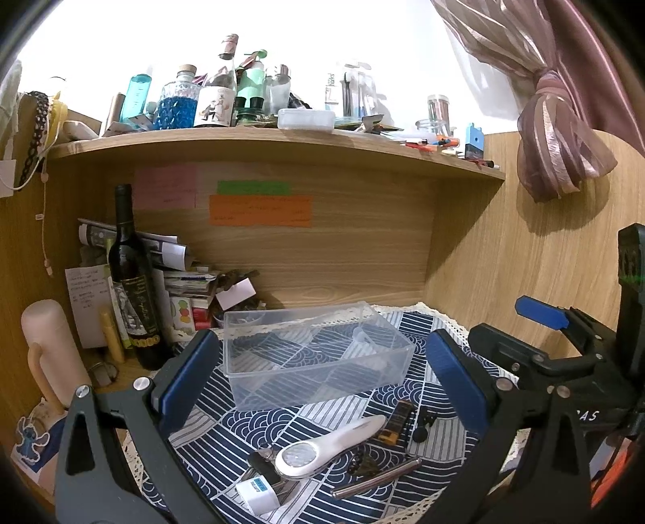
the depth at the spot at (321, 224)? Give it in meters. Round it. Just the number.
0.51

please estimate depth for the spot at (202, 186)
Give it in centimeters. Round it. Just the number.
43

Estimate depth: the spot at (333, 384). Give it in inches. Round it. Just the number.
12

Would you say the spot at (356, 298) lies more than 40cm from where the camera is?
Yep.

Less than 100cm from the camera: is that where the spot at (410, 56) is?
Yep.

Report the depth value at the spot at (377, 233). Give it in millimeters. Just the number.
552

